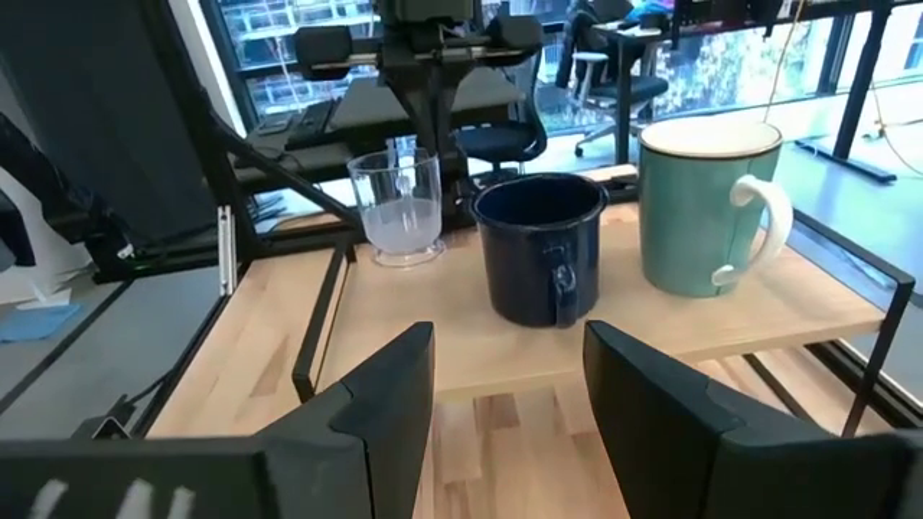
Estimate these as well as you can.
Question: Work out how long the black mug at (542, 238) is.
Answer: 12.7 cm

